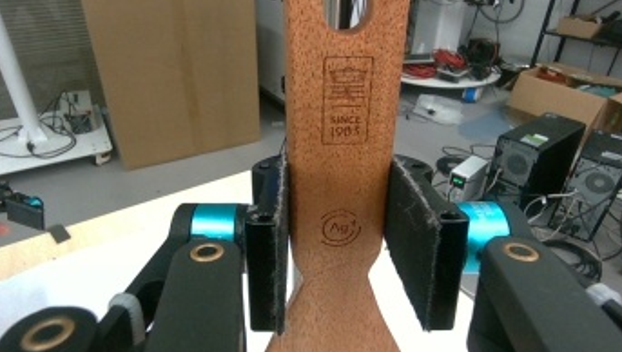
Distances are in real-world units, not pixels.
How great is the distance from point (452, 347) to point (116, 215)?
0.534m

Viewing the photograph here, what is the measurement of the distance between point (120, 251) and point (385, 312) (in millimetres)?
378

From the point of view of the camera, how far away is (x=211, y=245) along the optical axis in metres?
0.070

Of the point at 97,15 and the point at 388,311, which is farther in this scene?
the point at 97,15

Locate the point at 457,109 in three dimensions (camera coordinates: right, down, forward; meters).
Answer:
(0.994, -0.449, 2.705)

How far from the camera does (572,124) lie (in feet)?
5.422

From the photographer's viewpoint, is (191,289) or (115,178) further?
(115,178)

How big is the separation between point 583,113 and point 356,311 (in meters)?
2.562

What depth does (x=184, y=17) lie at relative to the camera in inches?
67.91

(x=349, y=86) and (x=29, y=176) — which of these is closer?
(x=349, y=86)

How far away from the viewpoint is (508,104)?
257.4 cm

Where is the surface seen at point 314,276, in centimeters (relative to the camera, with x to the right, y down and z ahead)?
(0.1, 2.6, 10.2)

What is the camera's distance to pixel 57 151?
191.6cm

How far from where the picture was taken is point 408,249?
0.087 metres

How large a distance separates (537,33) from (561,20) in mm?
329

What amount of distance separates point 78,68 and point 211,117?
0.981 meters

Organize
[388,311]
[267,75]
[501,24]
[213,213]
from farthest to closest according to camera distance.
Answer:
[501,24]
[267,75]
[388,311]
[213,213]

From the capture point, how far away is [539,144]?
150.7cm

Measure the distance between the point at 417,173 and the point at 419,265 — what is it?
22 mm

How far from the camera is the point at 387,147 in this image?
0.093 m

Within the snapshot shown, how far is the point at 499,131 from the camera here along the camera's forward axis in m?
2.437

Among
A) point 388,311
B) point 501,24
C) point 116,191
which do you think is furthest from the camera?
point 501,24

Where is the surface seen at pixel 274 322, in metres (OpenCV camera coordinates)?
(-0.007, 0.030, 0.080)
